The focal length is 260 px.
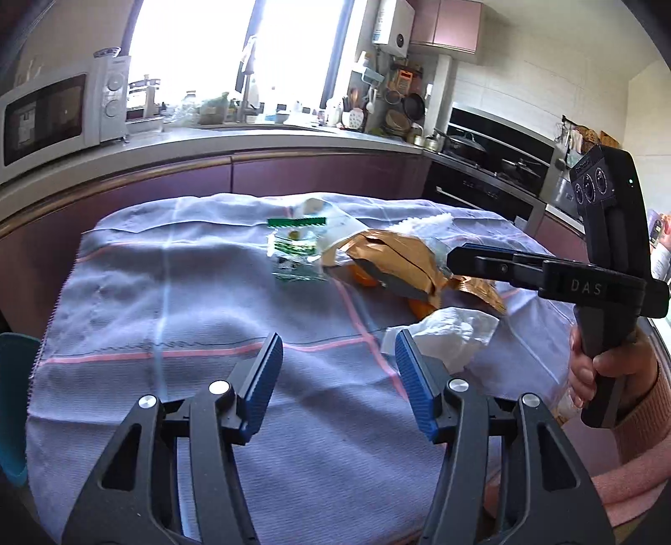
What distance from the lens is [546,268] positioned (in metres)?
0.10

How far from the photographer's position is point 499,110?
146.2 centimetres

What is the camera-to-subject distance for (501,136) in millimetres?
1485

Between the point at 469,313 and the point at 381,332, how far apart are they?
83mm

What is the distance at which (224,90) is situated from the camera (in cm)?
81.2

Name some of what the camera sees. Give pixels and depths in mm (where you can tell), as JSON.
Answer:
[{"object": "counter", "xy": [188, 144], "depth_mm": 459}, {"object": "pink sleeve", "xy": [638, 419]}, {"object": "kitchen worktop", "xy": [269, 143], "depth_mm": 644}]

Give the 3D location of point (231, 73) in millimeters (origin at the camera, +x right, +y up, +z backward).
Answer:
(-549, 1011, -948)

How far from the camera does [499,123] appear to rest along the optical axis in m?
1.46

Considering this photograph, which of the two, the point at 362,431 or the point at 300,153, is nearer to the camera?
the point at 362,431

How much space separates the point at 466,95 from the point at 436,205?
1869 mm

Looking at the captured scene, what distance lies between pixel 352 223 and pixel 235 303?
6.17 inches

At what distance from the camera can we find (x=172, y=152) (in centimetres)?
43.6

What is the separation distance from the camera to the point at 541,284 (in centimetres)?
10.1

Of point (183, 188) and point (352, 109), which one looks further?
point (352, 109)

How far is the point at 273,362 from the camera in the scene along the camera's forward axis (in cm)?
10.3

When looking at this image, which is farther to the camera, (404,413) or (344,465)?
(404,413)

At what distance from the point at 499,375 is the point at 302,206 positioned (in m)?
0.28

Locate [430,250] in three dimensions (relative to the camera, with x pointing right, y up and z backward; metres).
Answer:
(0.100, 0.023, -0.266)
